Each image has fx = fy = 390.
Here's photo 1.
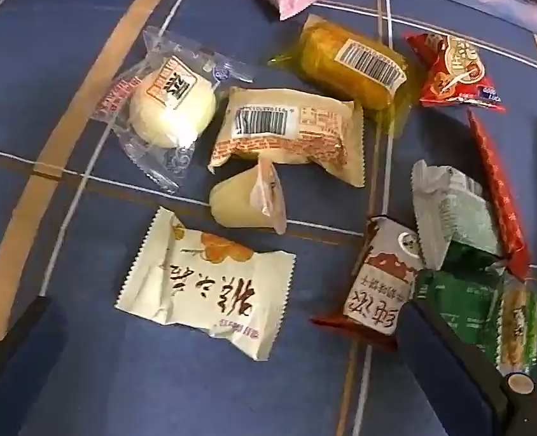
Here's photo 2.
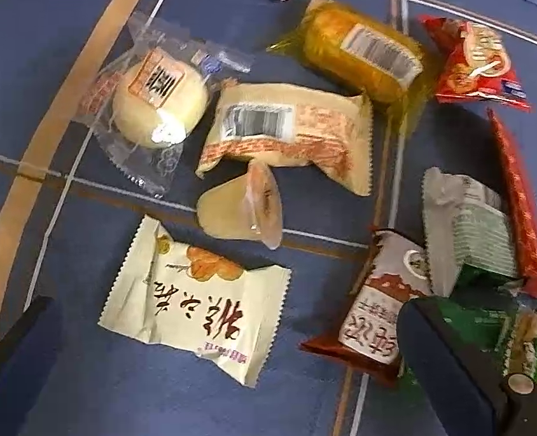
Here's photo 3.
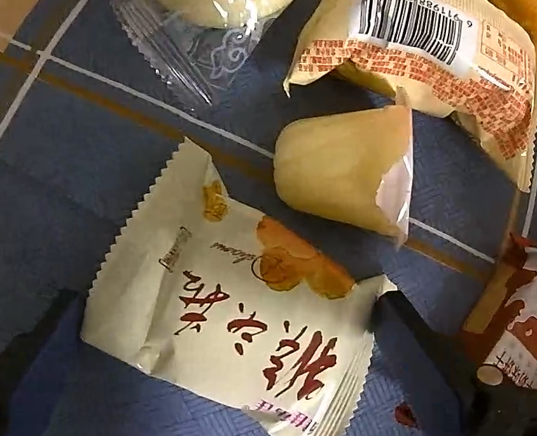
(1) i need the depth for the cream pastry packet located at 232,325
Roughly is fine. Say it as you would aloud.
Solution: four inches
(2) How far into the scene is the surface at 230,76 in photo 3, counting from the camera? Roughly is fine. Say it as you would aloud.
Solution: five inches
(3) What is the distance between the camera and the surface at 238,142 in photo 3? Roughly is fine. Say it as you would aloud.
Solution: five inches
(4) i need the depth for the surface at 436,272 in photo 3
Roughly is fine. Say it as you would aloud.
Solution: five inches
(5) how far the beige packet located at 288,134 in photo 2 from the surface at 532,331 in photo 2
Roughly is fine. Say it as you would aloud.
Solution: six inches
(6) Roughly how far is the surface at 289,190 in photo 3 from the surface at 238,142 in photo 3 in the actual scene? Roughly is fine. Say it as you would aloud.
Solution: one inch
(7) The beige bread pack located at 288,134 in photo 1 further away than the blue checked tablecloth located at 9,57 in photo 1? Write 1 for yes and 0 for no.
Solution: 0
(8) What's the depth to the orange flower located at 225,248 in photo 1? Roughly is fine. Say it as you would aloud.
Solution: nine inches
